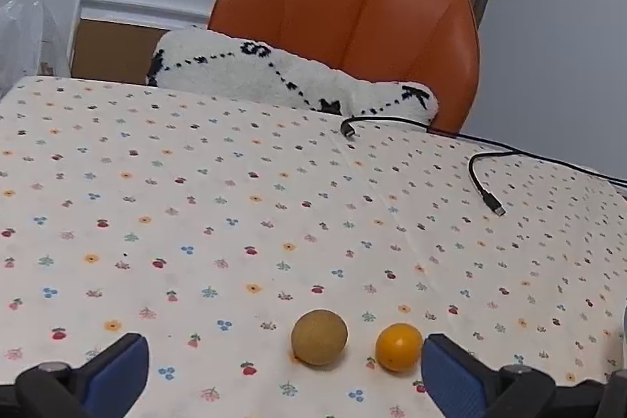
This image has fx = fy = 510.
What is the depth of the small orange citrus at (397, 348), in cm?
26.5
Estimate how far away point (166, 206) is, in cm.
31.4
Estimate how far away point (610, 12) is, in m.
1.091
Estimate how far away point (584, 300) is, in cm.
35.2
